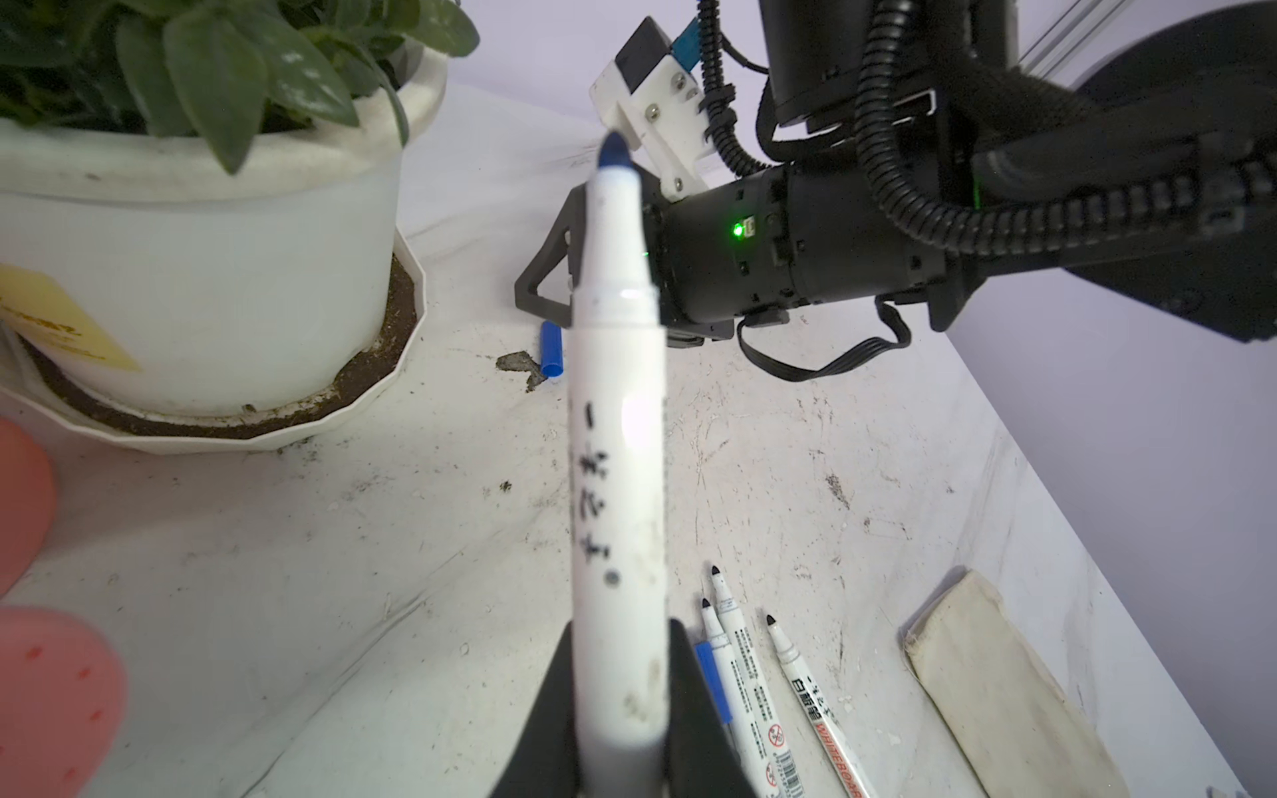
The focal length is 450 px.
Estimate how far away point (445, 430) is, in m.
0.240
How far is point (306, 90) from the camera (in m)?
0.089
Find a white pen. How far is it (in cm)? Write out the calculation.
Location: (618, 334)
Opposite edges: (571, 465), (663, 464)
Apparent size = sqrt((663 - 571)**2 + (465 - 464)**2) = 92 px
Actual size ~ 1.2 cm
Depth = focal length * actual size / apparent size = 450 * 1.2 / 92 = 5.9 cm
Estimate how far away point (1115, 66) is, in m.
0.108
